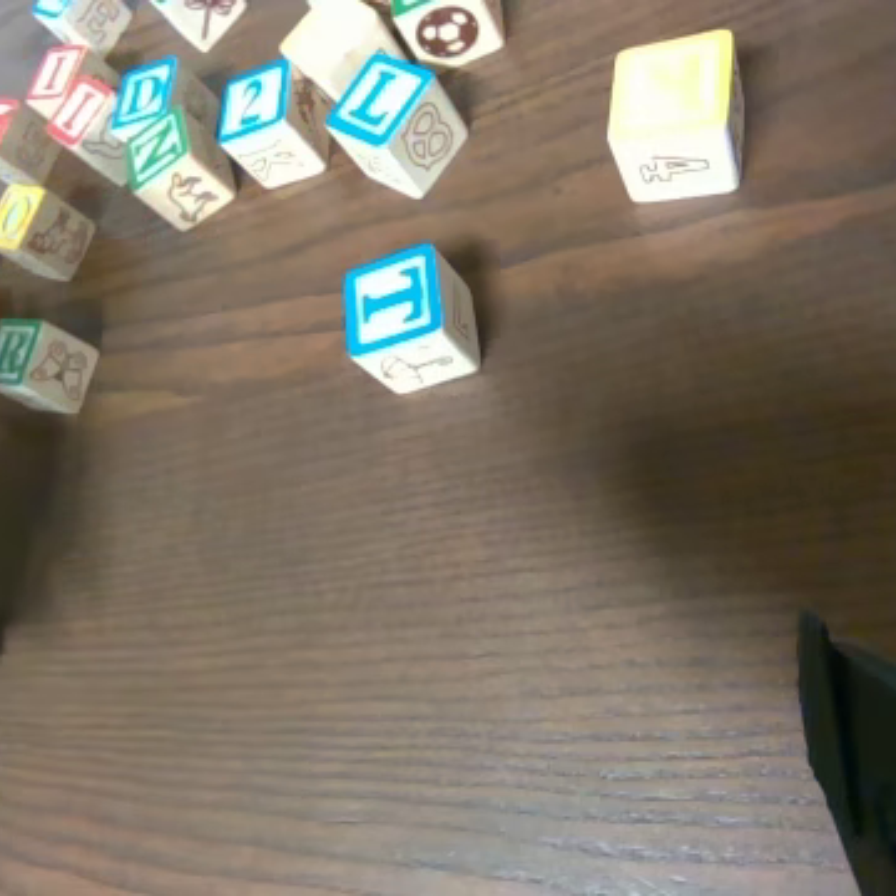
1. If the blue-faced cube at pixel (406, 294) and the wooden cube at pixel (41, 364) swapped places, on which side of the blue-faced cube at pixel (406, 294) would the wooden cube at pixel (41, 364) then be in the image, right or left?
right
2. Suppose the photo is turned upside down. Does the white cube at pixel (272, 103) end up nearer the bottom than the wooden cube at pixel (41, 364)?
yes
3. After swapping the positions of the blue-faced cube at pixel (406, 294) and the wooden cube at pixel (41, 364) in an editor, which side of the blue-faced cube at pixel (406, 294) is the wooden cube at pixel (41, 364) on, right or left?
right
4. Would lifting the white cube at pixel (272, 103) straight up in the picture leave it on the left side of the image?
yes
